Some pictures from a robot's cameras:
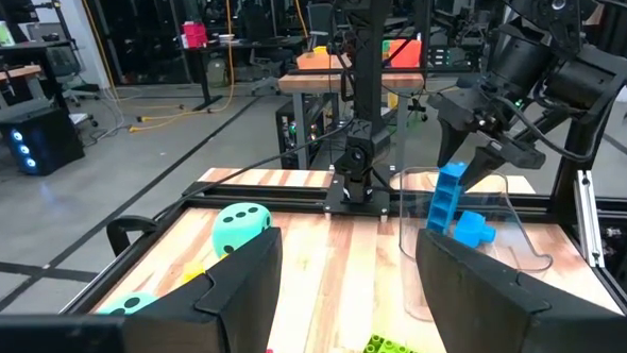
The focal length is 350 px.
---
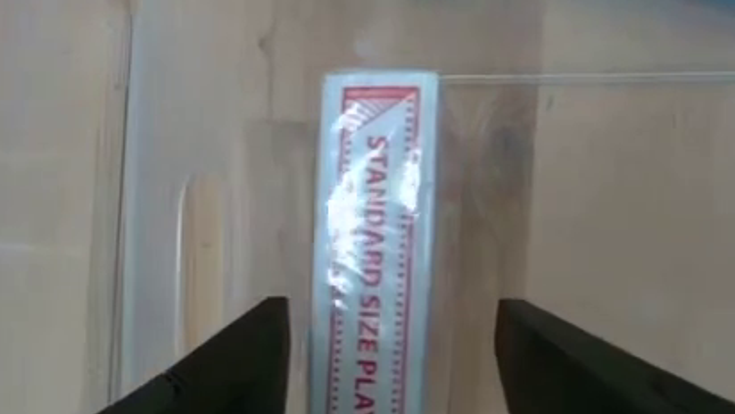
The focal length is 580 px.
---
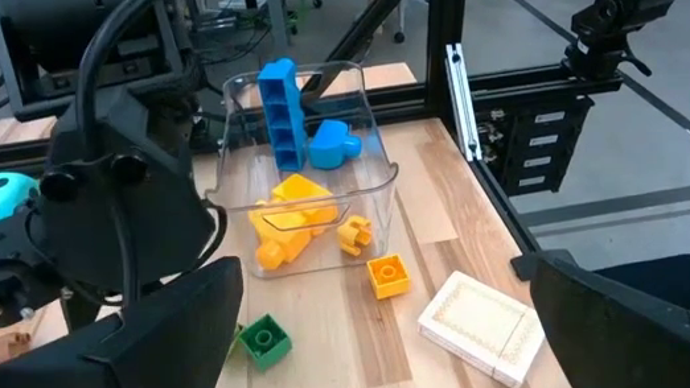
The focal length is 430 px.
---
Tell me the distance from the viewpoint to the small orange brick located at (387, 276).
It's about 0.39 meters away.
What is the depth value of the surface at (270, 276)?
The surface at (270, 276) sits about 0.43 meters away.
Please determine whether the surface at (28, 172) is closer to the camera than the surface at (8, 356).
No.
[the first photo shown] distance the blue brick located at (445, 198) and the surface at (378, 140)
Estimated: 0.15 meters.
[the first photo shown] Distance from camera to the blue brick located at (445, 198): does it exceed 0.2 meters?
Yes.
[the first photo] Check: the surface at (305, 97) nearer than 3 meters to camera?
Yes.
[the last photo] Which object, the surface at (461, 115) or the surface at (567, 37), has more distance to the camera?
The surface at (567, 37), I'd say.
